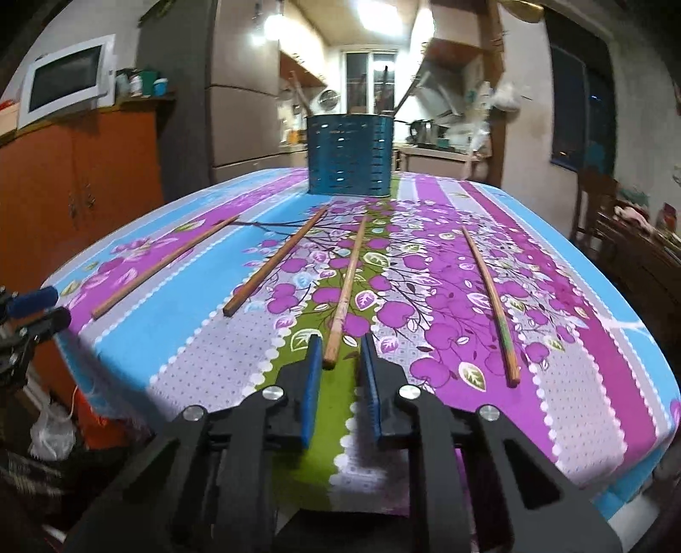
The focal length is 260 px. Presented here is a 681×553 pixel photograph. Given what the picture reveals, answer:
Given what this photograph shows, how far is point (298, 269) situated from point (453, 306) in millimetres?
123

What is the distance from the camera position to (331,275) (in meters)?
0.200

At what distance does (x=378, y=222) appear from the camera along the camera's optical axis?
1.010 ft

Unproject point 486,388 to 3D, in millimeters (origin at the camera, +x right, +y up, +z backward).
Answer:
(71, -53, -107)

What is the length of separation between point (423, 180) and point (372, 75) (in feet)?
11.113

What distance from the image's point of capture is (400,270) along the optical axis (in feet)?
0.679

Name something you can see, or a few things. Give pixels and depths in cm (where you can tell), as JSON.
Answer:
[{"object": "floral tabletop", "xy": [596, 383]}, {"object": "blue perforated holder", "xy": [349, 155], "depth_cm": 38.7}]

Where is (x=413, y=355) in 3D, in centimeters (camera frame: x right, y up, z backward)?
(3.8, -3.9, -13.1)

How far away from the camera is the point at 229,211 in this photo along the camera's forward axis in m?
0.370

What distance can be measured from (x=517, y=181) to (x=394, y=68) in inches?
107.86

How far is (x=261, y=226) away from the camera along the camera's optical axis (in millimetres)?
302

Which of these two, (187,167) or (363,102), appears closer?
(187,167)

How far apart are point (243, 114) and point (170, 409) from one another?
47.87 inches

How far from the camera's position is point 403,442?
0.065 m

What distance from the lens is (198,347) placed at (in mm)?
132

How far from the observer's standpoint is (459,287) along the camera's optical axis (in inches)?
7.31

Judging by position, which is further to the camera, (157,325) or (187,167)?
(187,167)
